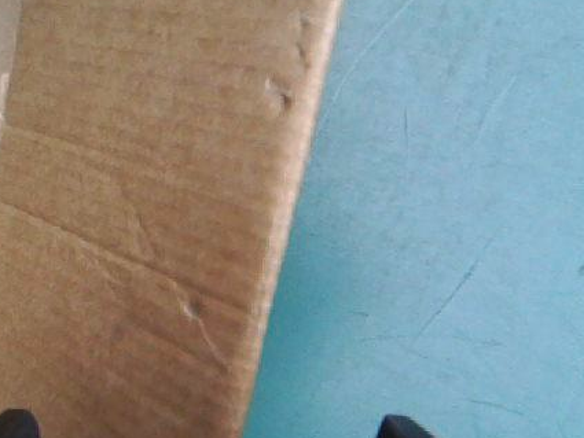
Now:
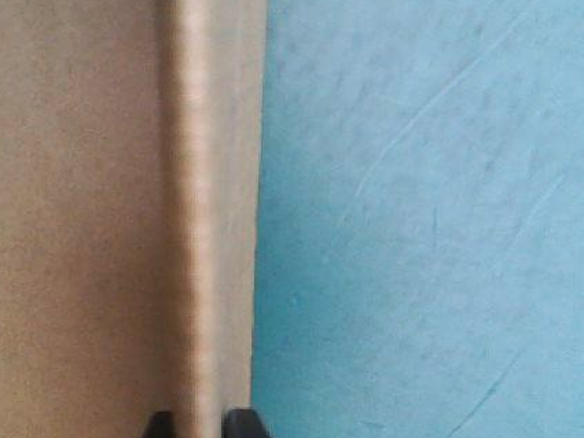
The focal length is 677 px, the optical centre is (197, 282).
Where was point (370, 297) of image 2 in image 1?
[352, 195]
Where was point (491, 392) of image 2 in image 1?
[466, 277]
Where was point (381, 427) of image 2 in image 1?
[368, 316]
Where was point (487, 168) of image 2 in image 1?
[449, 71]
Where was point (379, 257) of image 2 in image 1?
[359, 157]
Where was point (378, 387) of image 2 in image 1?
[364, 278]
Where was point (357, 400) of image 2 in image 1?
[346, 291]
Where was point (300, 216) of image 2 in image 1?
hidden
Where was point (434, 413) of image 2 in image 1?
[416, 300]
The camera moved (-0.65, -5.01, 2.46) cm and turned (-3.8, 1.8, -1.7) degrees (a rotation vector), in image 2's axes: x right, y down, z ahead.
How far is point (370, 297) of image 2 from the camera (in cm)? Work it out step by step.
Same point in image 1: (352, 195)
Lens distortion: small
Without the rotation = (352, 195) rotated by (3.8, -1.8, 1.7) degrees = (334, 154)
Shift in y = 154 − 297 = -143 px
Pixels from centre = 154 − 282 = -128 px
Depth = (focal length × move down − pixels from centre × move ahead) / shift = (677 × (-5.01) − (-128) × 2.46) / (-143) = (-3391.77 − (-314.88)) / (-143) = -3076.89 / (-143) = 21.5 cm
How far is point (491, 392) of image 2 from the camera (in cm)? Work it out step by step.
Same point in image 1: (466, 277)
Lens distortion: small
Without the rotation = (466, 277) rotated by (3.8, -1.8, 1.7) degrees = (443, 240)
Shift in y = 240 − 392 = -152 px
Pixels from centre = 240 − 282 = -42 px
Depth = (focal length × move down − pixels from centre × move ahead) / shift = (677 × (-5.01) − (-42) × 2.46) / (-152) = (-3391.77 − (-103.32)) / (-152) = -3288.45 / (-152) = 21.6 cm
